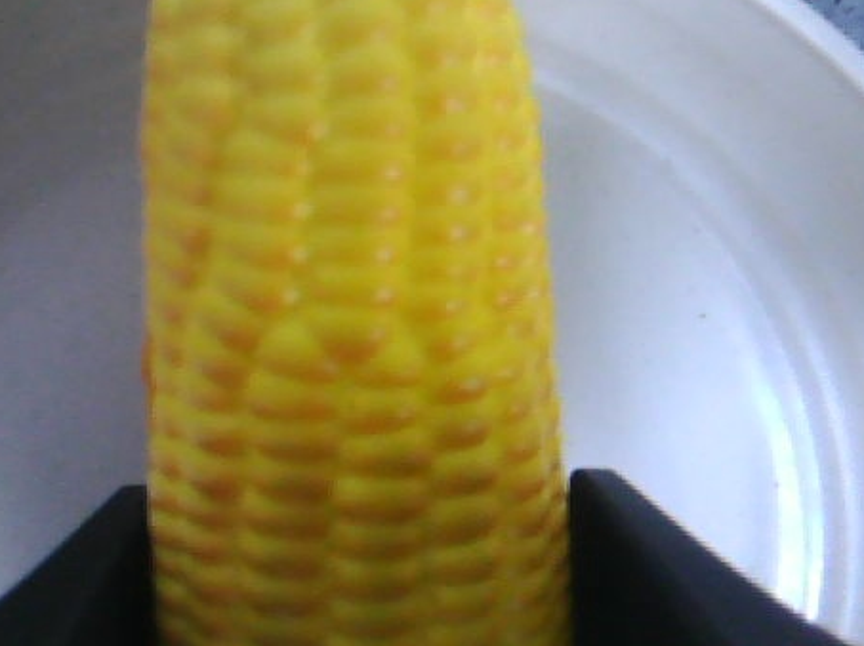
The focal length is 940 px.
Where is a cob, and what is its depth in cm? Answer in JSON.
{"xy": [357, 475], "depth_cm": 8.7}
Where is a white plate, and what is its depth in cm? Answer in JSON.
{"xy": [773, 242], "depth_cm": 13.3}
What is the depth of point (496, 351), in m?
0.090
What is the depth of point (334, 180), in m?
0.084
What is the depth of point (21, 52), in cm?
12.1
